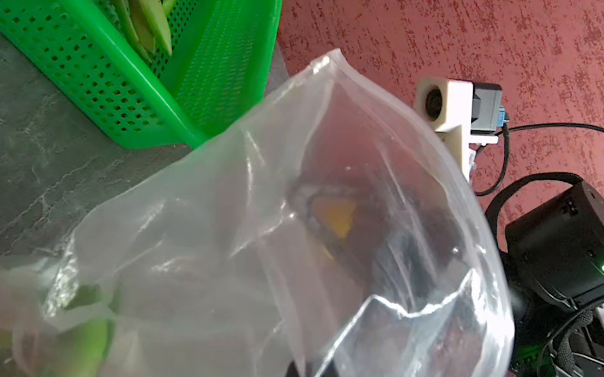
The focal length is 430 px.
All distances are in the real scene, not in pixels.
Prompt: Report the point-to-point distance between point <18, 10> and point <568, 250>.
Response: 14.6 inches

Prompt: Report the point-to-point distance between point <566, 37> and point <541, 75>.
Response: 2.6 inches

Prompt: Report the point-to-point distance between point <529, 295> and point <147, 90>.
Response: 11.3 inches

